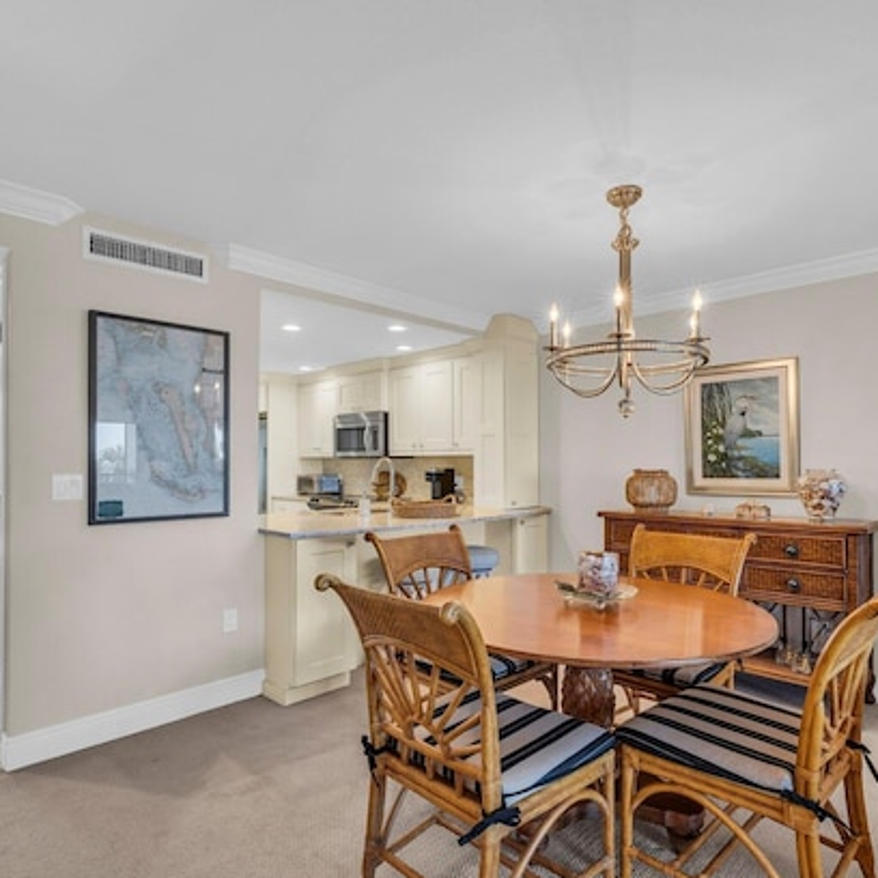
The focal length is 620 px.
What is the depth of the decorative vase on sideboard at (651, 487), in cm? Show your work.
Endpoints: (624, 489), (678, 489)
Real size ≈ 33.9 cm
Size in the image = 678 − 624 = 54 px
Distance from the camera = focal length × real size / size in the image = 620 × 33.9 / 54 = 389.2 cm
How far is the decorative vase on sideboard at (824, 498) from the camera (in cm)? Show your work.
Endpoints: (821, 469), (821, 520)
Real size ≈ 27.1 cm
Size in the image = 520 − 469 = 51 px
Distance from the camera = focal length × real size / size in the image = 620 × 27.1 / 51 = 329.5 cm
